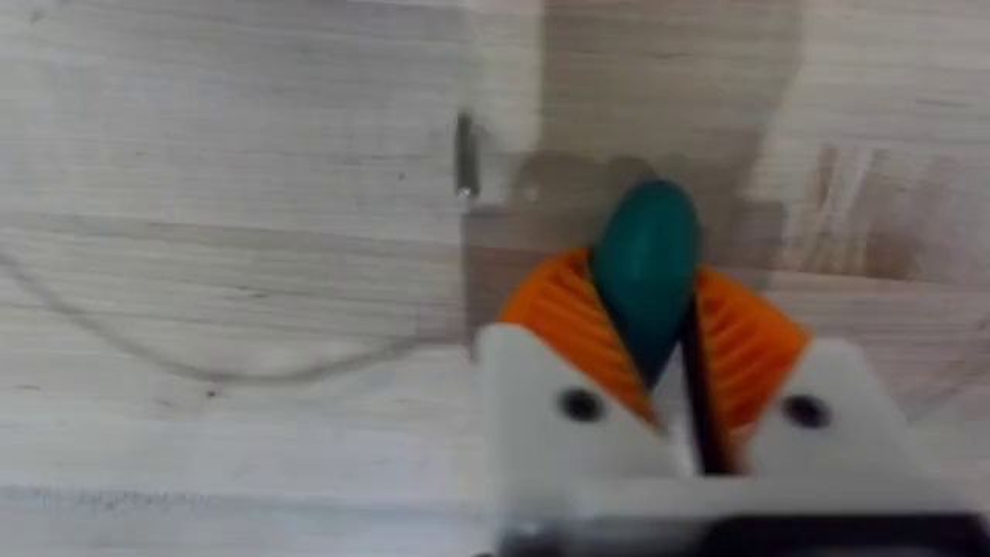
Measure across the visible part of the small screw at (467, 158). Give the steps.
Actual size ≈ 2.6 cm
Opposite edges: (467, 110), (467, 197)
Size in the image = 197 - 110 = 87 px
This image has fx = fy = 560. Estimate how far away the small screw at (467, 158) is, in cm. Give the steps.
Distance = focal length · actual size / size in the image = 560 · 2.6 / 87 = 16.7 cm
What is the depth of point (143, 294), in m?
0.190
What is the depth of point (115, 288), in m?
0.189
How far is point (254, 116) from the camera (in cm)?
16.5
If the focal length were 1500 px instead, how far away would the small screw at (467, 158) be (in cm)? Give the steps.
Distance = focal length · actual size / size in the image = 1500 · 2.6 / 87 = 44.8 cm
